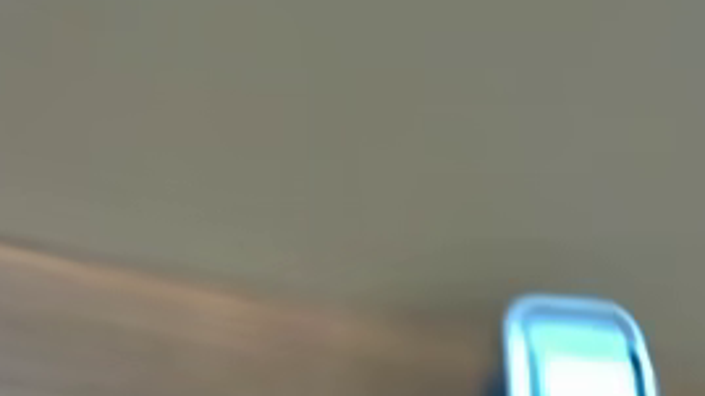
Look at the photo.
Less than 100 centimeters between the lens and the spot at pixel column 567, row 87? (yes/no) yes
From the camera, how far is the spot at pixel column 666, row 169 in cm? 45.9 centimeters
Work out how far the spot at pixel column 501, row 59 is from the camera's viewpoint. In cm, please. 42.7 centimeters
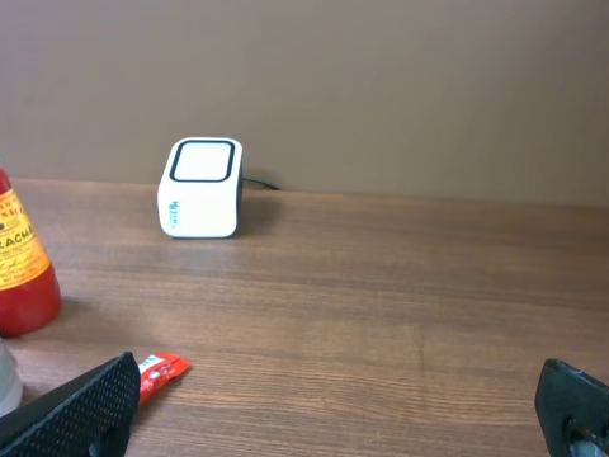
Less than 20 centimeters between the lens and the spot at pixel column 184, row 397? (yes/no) no
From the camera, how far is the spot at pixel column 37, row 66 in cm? 59.4 centimeters
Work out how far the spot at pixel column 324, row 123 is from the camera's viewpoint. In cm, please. 58.5 centimeters
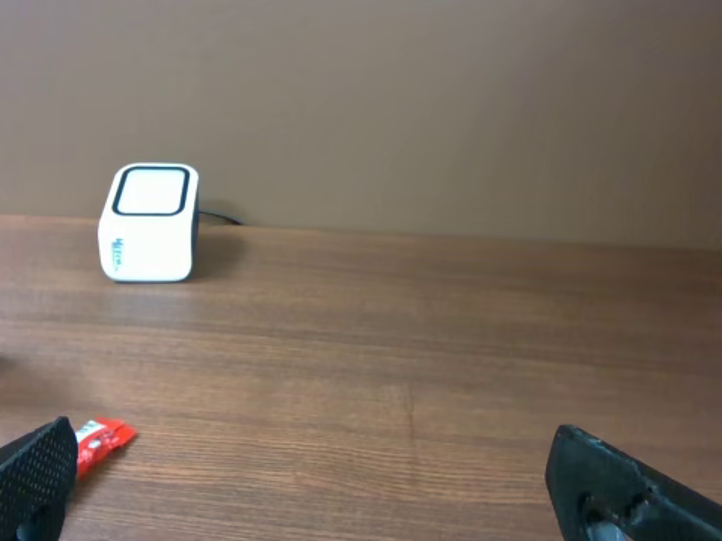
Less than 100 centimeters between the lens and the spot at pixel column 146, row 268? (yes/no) yes
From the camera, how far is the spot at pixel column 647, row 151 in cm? 61.1 centimeters
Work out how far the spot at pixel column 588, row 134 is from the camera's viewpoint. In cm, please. 59.7 centimeters
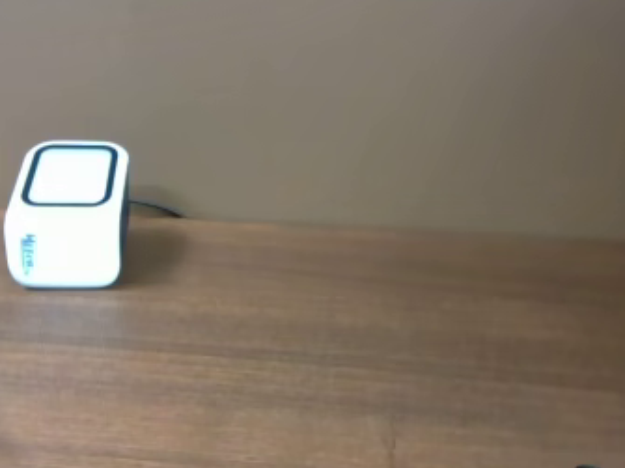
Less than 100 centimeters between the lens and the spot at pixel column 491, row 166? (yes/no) yes
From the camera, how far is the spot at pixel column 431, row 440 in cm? 35.5 centimeters
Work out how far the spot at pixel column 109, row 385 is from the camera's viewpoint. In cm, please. 37.5 centimeters
